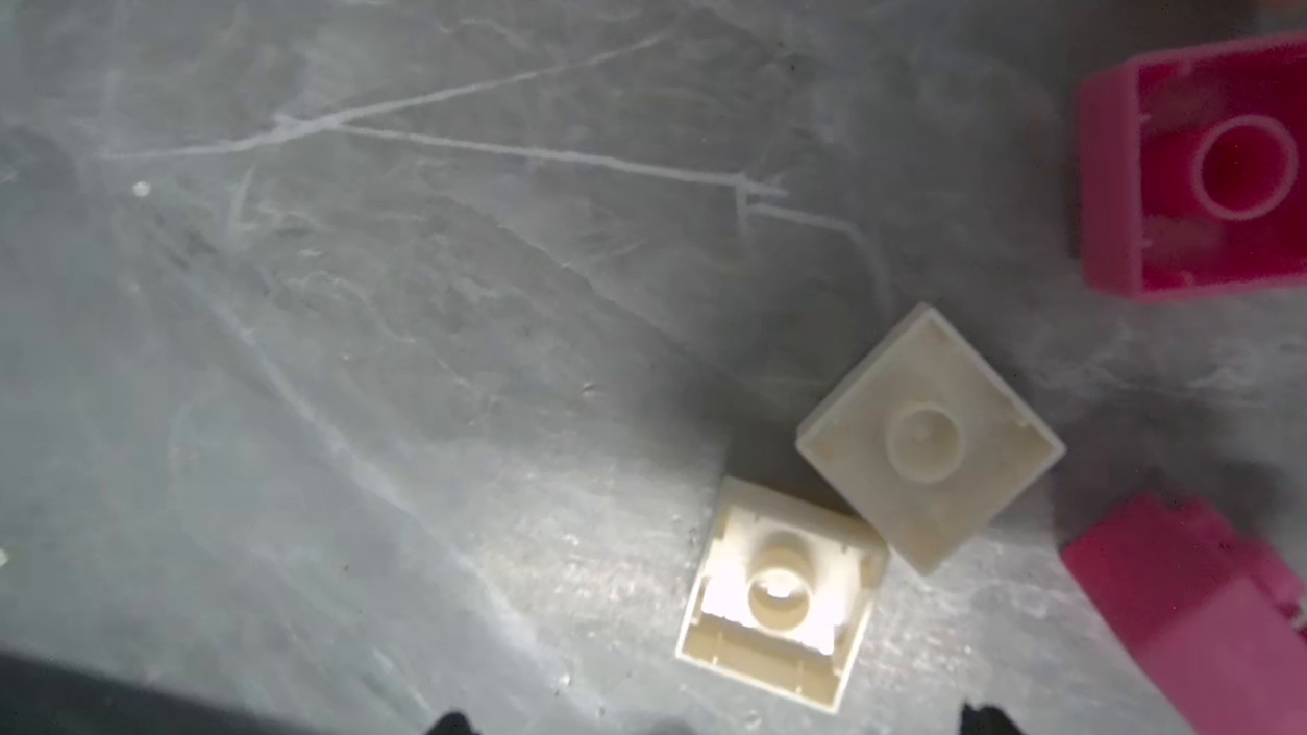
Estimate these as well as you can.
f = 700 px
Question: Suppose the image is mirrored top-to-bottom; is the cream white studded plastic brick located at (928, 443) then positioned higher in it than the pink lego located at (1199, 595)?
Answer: No

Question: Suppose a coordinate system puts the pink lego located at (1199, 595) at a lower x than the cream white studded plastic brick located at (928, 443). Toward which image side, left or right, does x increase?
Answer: Left

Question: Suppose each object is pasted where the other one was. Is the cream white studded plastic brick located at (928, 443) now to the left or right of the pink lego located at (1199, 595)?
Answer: Right

